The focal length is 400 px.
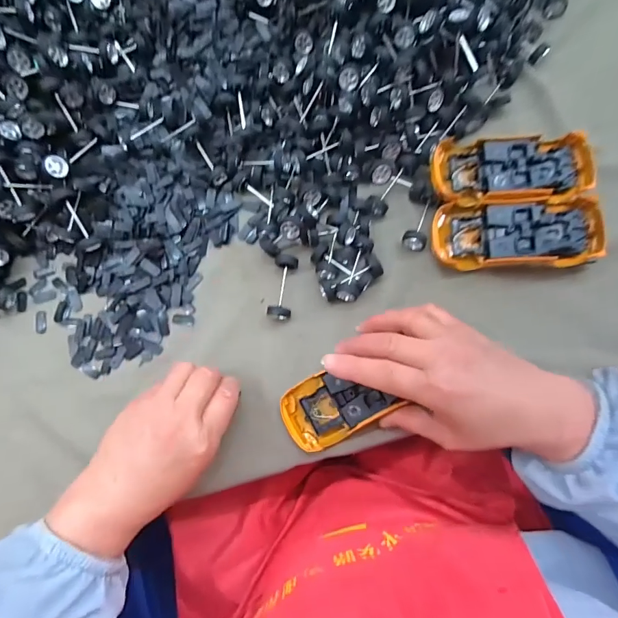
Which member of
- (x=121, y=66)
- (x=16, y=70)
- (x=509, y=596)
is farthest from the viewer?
(x=121, y=66)

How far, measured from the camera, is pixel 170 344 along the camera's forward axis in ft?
1.124

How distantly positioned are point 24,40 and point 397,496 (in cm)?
54.1

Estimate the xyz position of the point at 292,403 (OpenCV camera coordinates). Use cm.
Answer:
(-1.3, 7.7, 32.7)

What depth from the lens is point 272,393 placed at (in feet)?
1.080

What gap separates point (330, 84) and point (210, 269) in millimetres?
185

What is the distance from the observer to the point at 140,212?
1.154ft

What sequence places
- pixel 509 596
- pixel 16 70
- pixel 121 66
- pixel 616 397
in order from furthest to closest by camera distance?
pixel 121 66, pixel 16 70, pixel 616 397, pixel 509 596

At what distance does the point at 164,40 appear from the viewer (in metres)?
0.375

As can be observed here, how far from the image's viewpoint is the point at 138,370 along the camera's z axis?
0.336 m

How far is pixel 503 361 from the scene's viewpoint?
0.267 m

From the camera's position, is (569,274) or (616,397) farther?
(569,274)

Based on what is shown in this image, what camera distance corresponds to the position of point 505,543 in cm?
26.5

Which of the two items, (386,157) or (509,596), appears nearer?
(509,596)

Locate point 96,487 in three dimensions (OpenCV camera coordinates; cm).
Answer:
(-13.8, 11.6, 26.0)

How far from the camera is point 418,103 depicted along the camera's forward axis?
1.105 feet

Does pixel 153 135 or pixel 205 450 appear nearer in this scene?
pixel 205 450

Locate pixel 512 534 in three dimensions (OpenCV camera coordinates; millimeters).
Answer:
(141, 155, 276)

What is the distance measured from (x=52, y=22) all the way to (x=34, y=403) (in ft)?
1.108

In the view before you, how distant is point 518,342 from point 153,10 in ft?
1.507

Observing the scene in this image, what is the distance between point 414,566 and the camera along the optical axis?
0.254m

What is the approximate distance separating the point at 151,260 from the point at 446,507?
0.360 m

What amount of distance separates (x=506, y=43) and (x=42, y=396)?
503 mm
